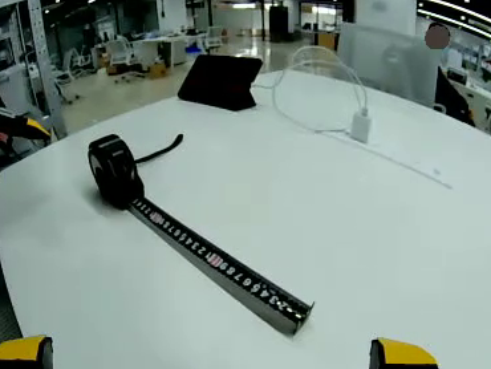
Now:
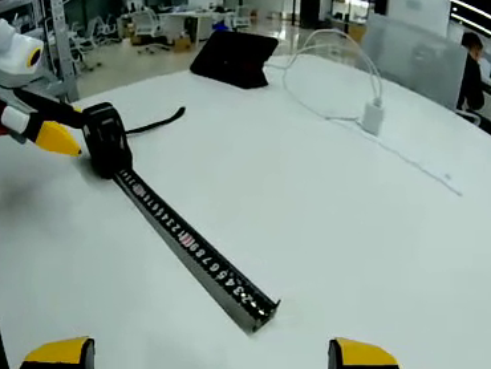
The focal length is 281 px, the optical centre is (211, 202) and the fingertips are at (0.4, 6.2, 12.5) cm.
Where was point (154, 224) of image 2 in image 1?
[179, 249]
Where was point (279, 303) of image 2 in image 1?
[313, 305]
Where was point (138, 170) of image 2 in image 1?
[151, 198]
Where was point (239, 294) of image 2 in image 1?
[275, 302]
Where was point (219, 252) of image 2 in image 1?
[249, 268]
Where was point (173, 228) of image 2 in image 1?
[199, 251]
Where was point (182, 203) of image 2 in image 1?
[197, 224]
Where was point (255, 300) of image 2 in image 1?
[290, 306]
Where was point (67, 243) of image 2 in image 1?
[88, 272]
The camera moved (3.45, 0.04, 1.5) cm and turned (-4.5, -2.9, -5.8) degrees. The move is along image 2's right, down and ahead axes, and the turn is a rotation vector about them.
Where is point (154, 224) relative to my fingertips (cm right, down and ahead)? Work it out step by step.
Match in image 1: (179, 249)
Lens distortion: small
With the camera's turn undone = (179, 249) rotated by (4.5, 2.9, 5.8) degrees = (190, 224)
Parallax in x = 190 - 154 = 36 px
Pixels from centre = 190 - 211 = -21 px
Depth = (focal length * move right - pixels from centre * move ahead) / parallax = (281 * 3.45 - (-21) * 1.5) / 36 = (969.45 - (-31.5)) / 36 = 1000.95 / 36 = 27.8 cm
Right of the camera: about -5.8 cm
Down from the camera: about 2.2 cm
From the fingertips = (right, down, depth) - fingertips = (-5.8, 2.2, 27.8) - (0.4, 6.2, 12.5) = (-6.2, -4.0, 15.3) cm
Is that point where the fingertips would close? no
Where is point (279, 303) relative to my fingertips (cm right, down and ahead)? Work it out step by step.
Match in image 1: (313, 305)
Lens distortion: too large to triangulate
Estimated depth: about 19.4 cm
Right of the camera: about 5.0 cm
Down from the camera: about 7.4 cm
From the fingertips = (right, down, depth) - fingertips = (5.0, 7.4, 19.4) - (0.4, 6.2, 12.5) = (4.6, 1.2, 6.9) cm
Is that point where the fingertips would close? no
